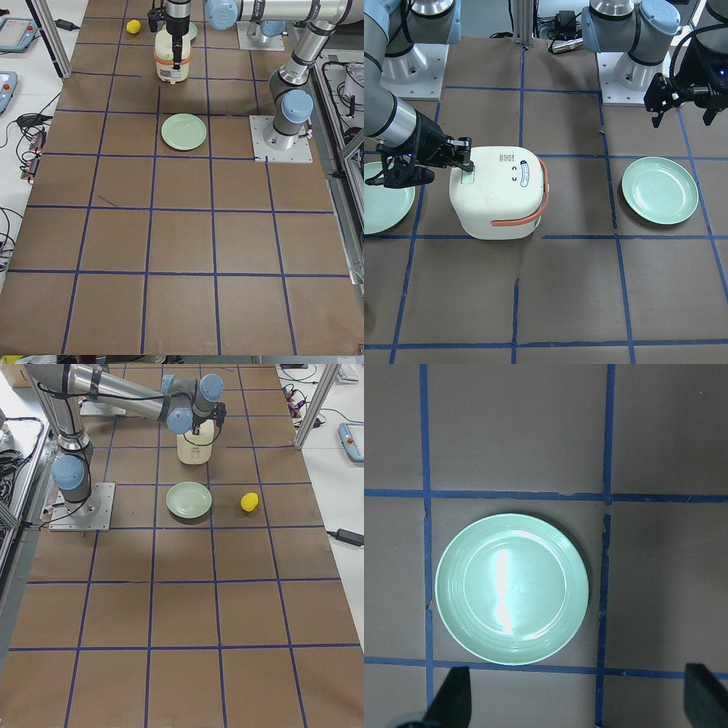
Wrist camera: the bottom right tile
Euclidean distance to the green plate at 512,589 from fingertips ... 324 mm
